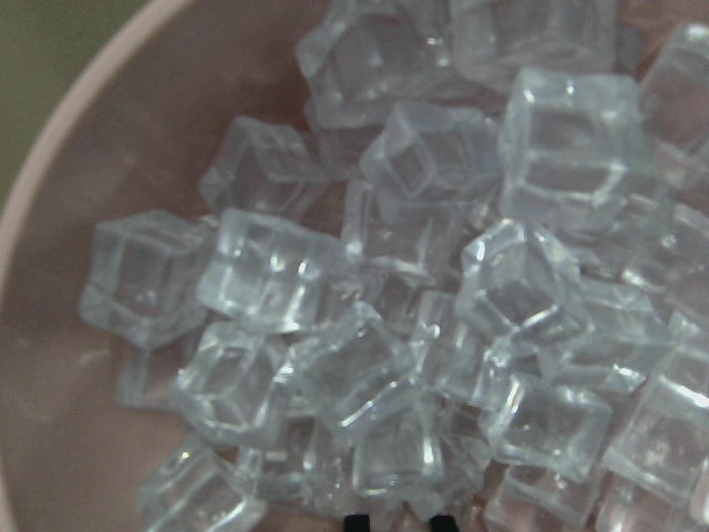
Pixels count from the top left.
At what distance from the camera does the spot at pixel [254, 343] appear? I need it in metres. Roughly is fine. 0.13
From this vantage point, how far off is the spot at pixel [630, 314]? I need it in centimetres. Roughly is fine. 12
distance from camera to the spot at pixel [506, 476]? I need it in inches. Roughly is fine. 6
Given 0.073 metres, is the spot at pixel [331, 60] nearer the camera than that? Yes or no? No.
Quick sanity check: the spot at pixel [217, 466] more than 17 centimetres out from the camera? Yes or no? No.
